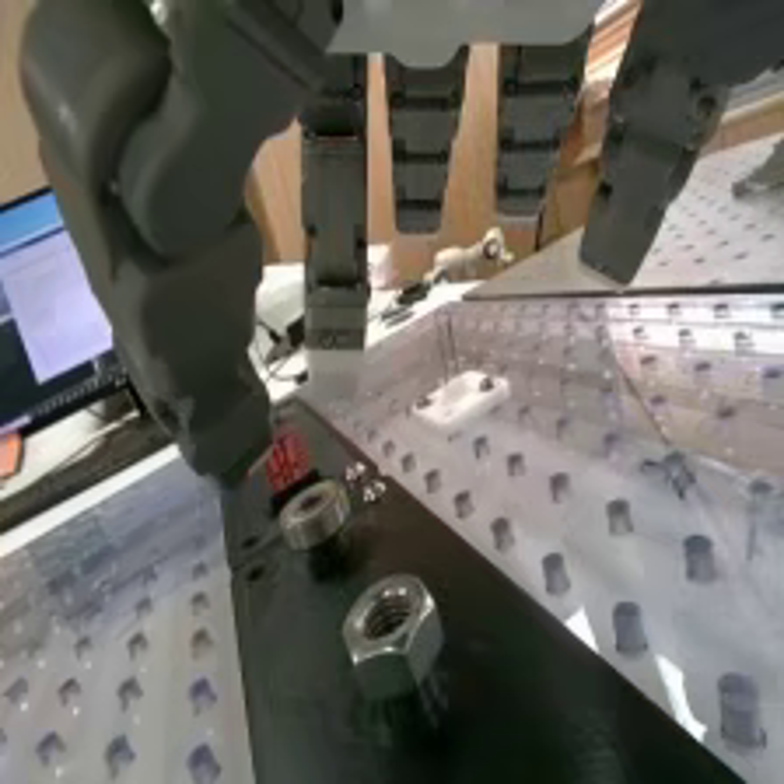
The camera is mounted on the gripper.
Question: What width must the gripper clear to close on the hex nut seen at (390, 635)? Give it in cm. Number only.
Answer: 1.9

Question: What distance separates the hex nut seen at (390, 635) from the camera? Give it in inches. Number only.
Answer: 3.6

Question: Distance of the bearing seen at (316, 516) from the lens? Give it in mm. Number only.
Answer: 150

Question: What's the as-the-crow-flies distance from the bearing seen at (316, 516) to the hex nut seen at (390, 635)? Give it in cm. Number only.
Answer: 6.2

